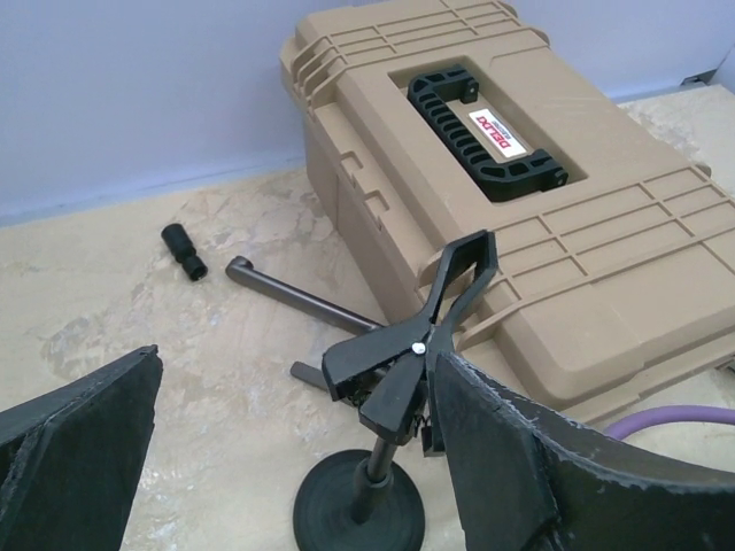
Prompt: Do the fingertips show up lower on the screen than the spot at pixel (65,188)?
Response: Yep.

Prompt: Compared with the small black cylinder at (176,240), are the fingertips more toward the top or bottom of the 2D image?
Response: Bottom.

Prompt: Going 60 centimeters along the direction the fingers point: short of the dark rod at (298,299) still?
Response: Nope.

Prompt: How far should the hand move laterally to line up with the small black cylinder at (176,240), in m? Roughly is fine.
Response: 0.16 meters to the left.

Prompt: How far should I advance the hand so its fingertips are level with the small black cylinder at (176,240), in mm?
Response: 326 millimeters.

